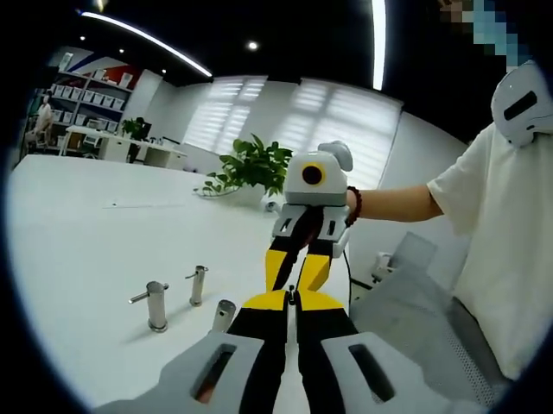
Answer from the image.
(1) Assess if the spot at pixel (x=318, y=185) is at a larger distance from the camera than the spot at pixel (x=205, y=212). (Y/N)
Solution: N.
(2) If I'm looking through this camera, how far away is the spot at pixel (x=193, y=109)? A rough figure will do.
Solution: 12 feet.
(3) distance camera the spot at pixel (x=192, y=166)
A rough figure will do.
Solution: 11 feet.
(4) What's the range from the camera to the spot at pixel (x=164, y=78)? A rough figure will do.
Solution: 11 feet.
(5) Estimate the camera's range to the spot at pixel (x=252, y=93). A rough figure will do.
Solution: 10 feet.
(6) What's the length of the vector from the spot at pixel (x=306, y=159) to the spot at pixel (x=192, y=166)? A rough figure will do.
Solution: 13 feet.
